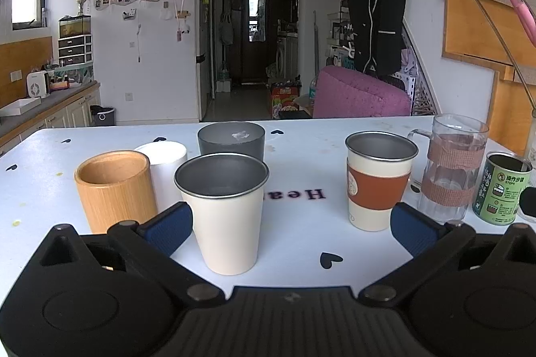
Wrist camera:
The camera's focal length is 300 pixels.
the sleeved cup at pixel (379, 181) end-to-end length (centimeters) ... 12
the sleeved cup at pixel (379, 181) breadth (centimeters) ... 7
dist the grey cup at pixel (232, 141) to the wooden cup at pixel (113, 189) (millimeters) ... 151
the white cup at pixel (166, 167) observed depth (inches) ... 11
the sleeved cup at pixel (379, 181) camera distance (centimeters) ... 31
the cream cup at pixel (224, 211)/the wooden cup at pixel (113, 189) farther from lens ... cream cup
